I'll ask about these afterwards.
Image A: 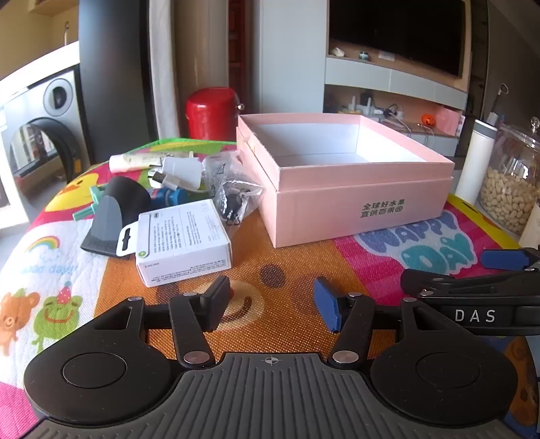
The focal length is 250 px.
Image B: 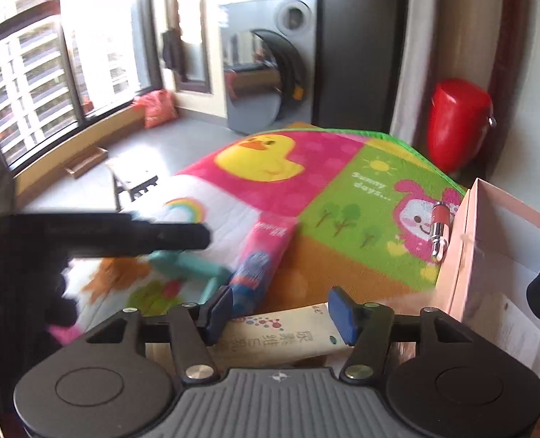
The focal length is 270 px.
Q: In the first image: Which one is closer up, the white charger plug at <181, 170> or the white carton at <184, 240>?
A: Of the white charger plug at <181, 170> and the white carton at <184, 240>, the lower depth value goes to the white carton.
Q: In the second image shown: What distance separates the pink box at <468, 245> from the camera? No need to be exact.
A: Looking through the camera, the pink box at <468, 245> is about 15 cm away.
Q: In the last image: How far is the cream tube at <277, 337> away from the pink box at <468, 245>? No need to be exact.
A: distance from the cream tube at <277, 337> to the pink box at <468, 245> is roughly 14 cm
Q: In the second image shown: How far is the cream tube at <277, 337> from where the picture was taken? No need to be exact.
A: The cream tube at <277, 337> lies at roughly 11 cm from the camera.
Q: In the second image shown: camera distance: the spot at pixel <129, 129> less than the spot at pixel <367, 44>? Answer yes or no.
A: No
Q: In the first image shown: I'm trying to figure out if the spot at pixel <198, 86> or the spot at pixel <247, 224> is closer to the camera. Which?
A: Of the spot at pixel <198, 86> and the spot at pixel <247, 224>, the shallower in depth is the spot at pixel <247, 224>.
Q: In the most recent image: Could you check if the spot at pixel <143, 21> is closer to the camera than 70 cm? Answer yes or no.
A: No
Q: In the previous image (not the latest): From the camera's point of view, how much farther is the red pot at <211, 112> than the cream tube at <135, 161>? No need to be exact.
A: The distance from the camera to the red pot at <211, 112> exceeds that to the cream tube at <135, 161> by 70 cm.
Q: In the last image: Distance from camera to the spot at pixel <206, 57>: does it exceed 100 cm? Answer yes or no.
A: Yes
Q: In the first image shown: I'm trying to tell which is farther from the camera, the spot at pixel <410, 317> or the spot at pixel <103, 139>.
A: Out of the spot at pixel <410, 317> and the spot at pixel <103, 139>, the one further from the camera is the spot at pixel <103, 139>.
